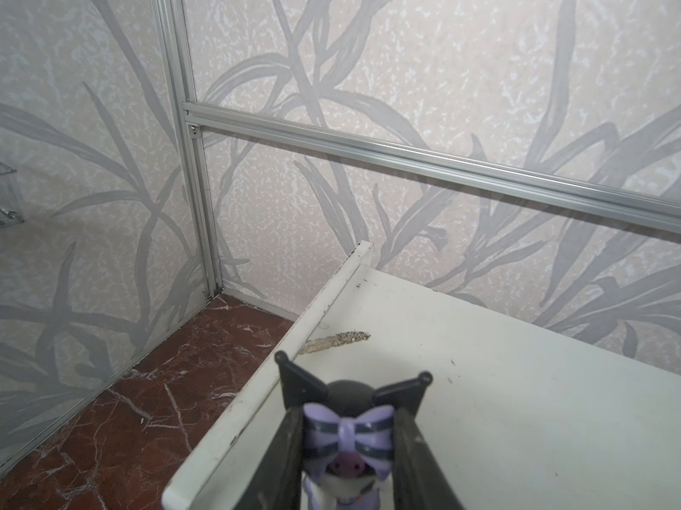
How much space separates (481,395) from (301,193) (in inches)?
18.12

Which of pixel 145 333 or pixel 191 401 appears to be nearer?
pixel 191 401

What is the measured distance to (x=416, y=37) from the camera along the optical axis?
384 millimetres

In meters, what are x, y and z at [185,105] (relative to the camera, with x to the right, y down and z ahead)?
(-0.281, -0.255, 0.528)

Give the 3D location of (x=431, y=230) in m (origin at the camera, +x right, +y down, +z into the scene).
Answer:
(0.156, -0.038, 0.493)

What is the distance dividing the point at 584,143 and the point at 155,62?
2.179ft

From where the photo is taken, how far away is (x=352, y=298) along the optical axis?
0.231 metres

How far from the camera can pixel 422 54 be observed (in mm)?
390

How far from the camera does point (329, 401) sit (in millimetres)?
98

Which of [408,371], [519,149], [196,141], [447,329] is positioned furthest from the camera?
[196,141]

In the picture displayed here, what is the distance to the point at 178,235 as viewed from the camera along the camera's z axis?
635mm

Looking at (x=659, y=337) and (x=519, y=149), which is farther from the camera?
(x=659, y=337)

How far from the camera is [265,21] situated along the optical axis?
44.6cm

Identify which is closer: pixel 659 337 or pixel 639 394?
pixel 639 394

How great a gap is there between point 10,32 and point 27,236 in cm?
23.4

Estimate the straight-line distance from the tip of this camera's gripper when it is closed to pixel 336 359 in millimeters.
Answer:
89

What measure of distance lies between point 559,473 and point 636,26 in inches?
16.79

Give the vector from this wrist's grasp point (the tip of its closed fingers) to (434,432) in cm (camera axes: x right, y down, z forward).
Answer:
(4.9, 3.6, 5.6)

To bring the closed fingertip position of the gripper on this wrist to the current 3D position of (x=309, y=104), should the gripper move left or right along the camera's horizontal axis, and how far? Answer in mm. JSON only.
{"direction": "left", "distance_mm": 52}

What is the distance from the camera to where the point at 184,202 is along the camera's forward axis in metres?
0.626

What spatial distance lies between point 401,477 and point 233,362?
1.861 feet

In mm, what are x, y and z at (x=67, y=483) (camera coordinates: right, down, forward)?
(-368, 289, 390)

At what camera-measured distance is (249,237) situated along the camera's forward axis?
0.660 meters

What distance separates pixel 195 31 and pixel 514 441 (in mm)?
659

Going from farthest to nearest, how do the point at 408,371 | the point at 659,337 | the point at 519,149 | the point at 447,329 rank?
the point at 659,337 > the point at 519,149 > the point at 447,329 > the point at 408,371

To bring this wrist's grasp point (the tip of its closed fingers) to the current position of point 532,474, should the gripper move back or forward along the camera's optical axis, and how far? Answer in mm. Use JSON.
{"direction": "forward", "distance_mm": 44}

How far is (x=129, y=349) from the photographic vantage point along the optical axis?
594mm
